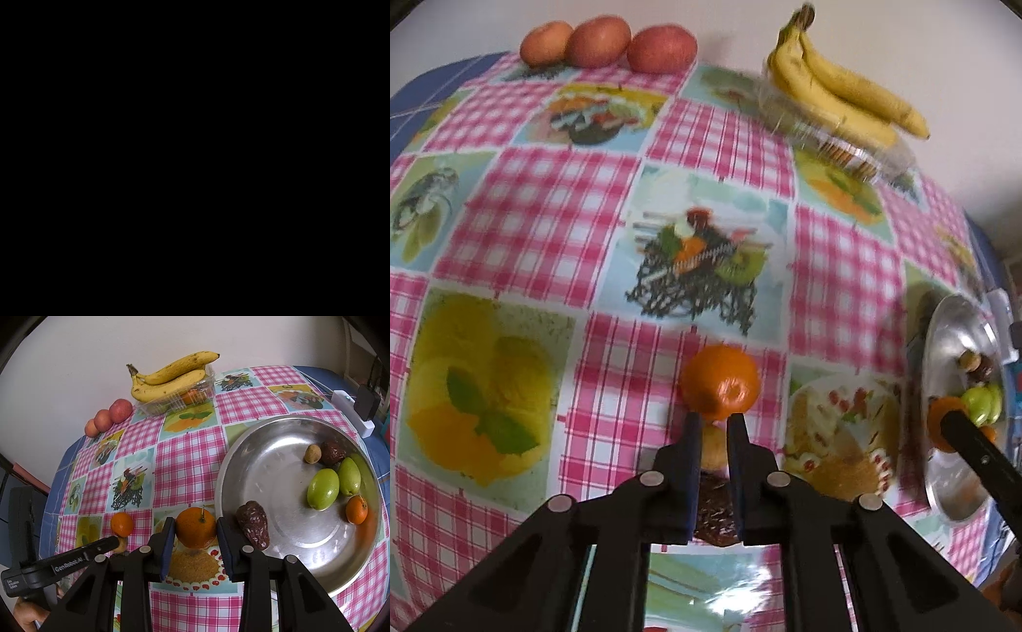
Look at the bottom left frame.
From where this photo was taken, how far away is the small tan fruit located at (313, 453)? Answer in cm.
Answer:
I'd say 14.7 centimetres.
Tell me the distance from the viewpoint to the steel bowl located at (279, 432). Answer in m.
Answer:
The camera is 0.179 metres from the steel bowl located at (279, 432).
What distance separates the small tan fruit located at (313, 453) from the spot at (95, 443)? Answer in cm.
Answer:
57.4 centimetres
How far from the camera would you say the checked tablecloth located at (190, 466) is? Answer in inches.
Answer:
9.0 inches, roughly.
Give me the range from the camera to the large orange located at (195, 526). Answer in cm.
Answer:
Around 10.8 centimetres.
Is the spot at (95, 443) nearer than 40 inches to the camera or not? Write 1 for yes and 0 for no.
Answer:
1
